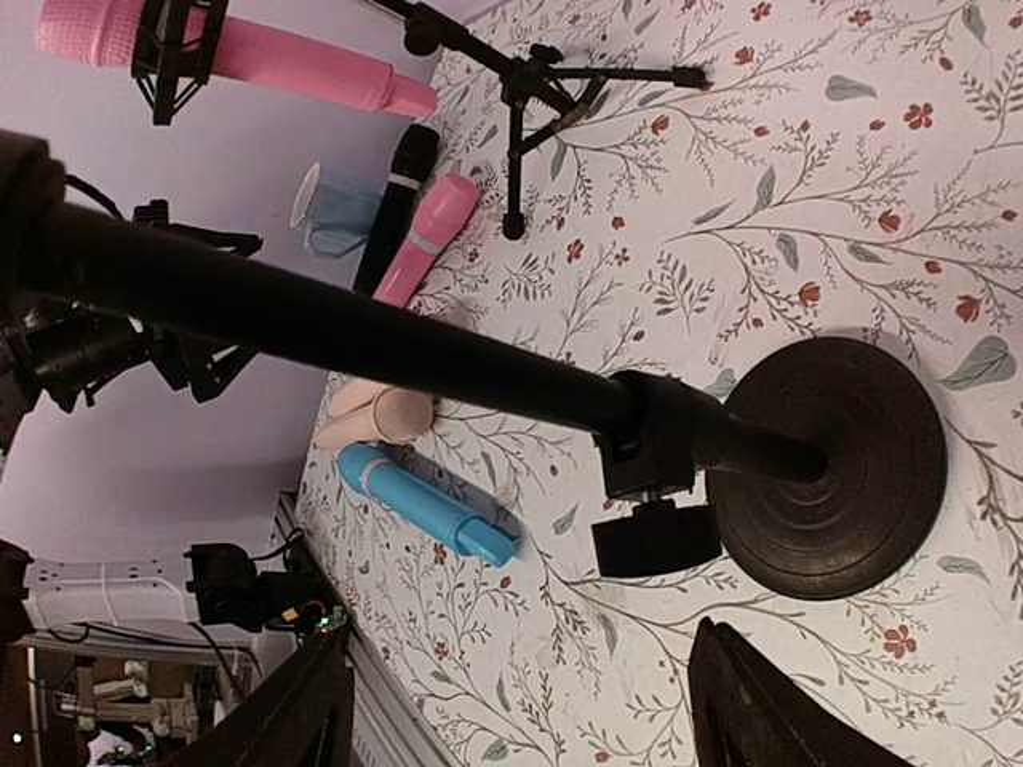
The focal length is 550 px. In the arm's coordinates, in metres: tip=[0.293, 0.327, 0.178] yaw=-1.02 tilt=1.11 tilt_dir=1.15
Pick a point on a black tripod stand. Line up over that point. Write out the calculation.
Black tripod stand: at (528, 79)
Where the gripper would land: (811, 596)
Offset right in the picture ≈ -0.085 m
Offset up in the picture ≈ 0.330 m
Picture right, in the arm's axes = (cos(yaw), sin(yaw)) = (cos(-1.02), sin(-1.02)) = (0.523, -0.852)
Picture up, in the arm's axes = (-sin(yaw), cos(yaw)) = (0.852, 0.523)
Move = offset right · picture right + offset up · picture up = -0.085 · (0.523, -0.852) + 0.330 · (0.852, 0.523) = (0.237, 0.245) m
New position = tip + move = (0.293, 0.327) + (0.237, 0.245) = (0.530, 0.572) m
Distance to move = √(0.237² + 0.245²) = 0.341 m
Lined up to begin with (within 0.02 m)? 0.341 ≥ 0.02, so no
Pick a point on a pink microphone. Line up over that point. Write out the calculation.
Pink microphone: at (93, 32)
Where the gripper would land: (811, 596)
Offset right in the picture ≈ -0.113 m
Offset up in the picture ≈ 0.230 m
Picture right, in the arm's axes = (cos(yaw), sin(yaw)) = (cos(-1.02), sin(-1.02)) = (0.523, -0.852)
Picture up, in the arm's axes = (-sin(yaw), cos(yaw)) = (0.852, 0.523)
Move = offset right · picture right + offset up · picture up = -0.113 · (0.523, -0.852) + 0.230 · (0.852, 0.523) = (0.137, 0.217) m
New position = tip + move = (0.293, 0.327) + (0.137, 0.217) = (0.430, 0.544) m
Distance to move = √(0.137² + 0.217²) = 0.257 m
Lined up to begin with (within 0.02 m)? 0.257 ≥ 0.02, so no
